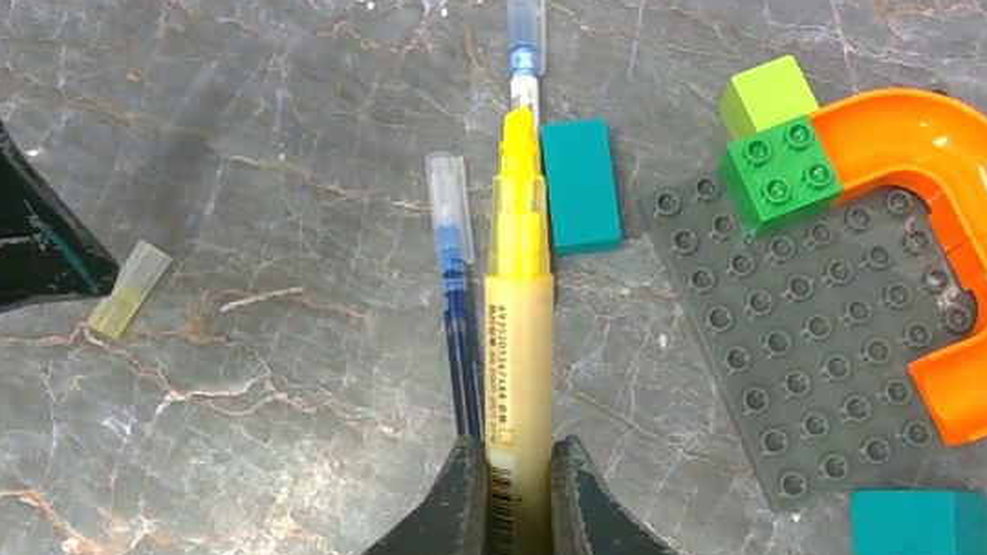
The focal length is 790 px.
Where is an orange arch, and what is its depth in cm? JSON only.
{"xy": [976, 251], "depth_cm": 27.1}
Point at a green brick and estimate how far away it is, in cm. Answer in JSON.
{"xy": [771, 141], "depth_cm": 28.0}
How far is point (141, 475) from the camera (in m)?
0.297
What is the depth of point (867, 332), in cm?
28.6
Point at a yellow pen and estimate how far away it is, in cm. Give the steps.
Location: (515, 326)
Endpoints: (486, 416), (552, 416)
Size in pixels = 552 - 486 = 66 px
Actual size ≈ 1.0 cm
Distance from the camera = focal length * actual size / size in pixels = 790 * 1.0 / 66 = 12.0 cm
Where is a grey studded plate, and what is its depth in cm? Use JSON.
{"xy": [823, 343], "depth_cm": 28.6}
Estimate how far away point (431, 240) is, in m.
0.309
